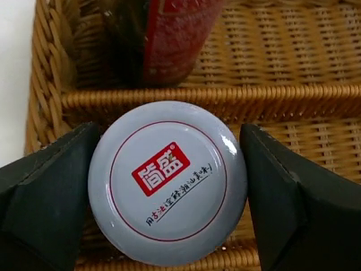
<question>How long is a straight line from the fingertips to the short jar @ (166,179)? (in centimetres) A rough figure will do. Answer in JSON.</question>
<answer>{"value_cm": 3}</answer>
